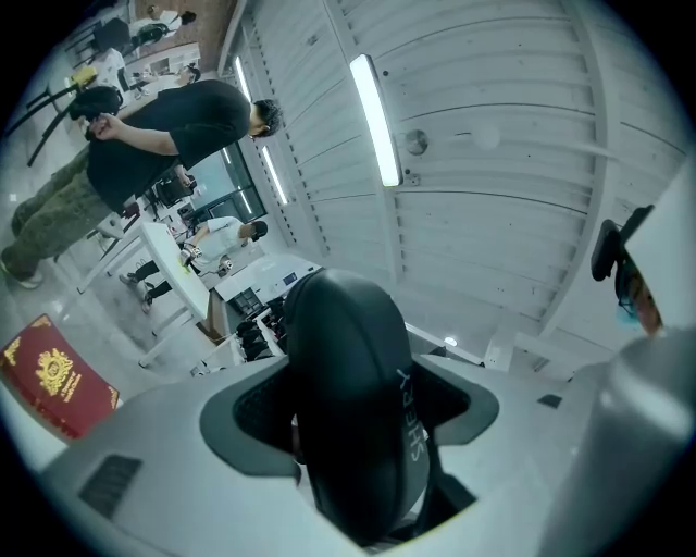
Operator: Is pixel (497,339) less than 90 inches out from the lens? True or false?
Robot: true
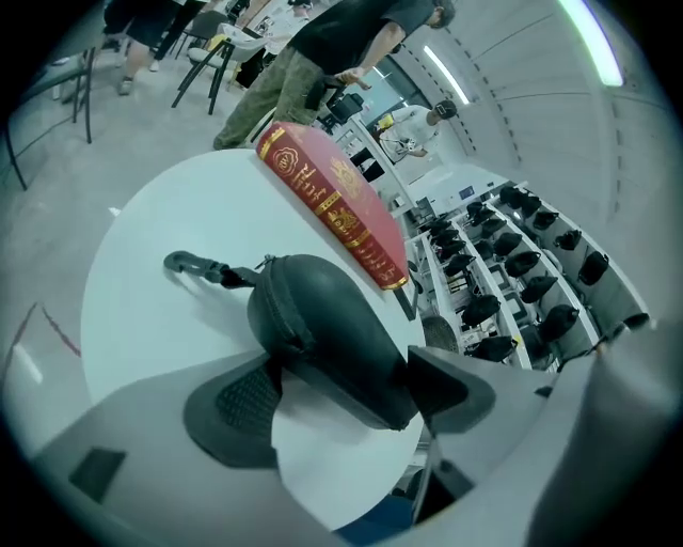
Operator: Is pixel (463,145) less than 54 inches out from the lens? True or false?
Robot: false
